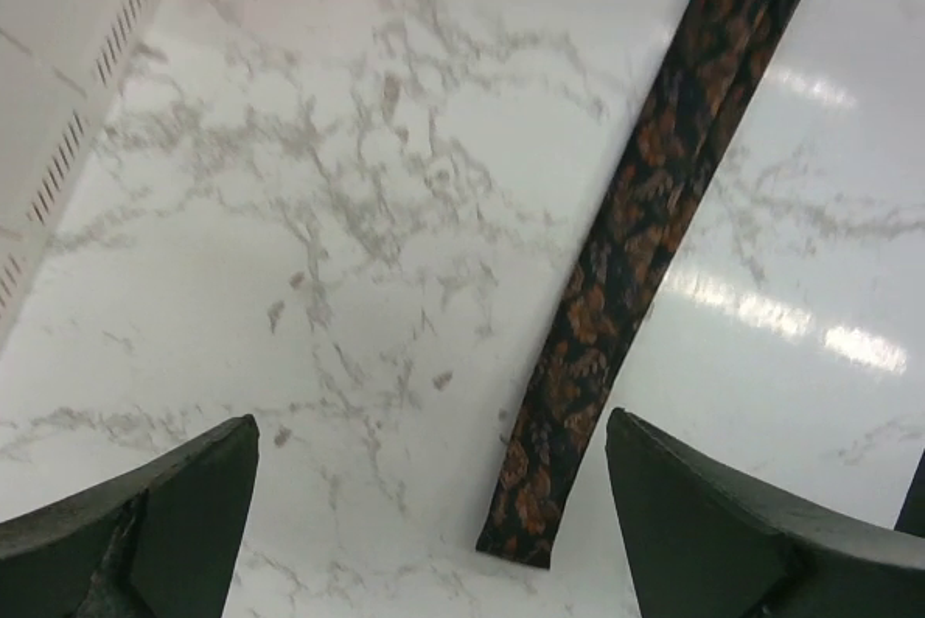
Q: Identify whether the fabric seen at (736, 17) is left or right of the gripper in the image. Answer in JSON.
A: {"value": "right"}
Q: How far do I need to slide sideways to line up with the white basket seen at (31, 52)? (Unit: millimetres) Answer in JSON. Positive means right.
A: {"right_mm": -182}
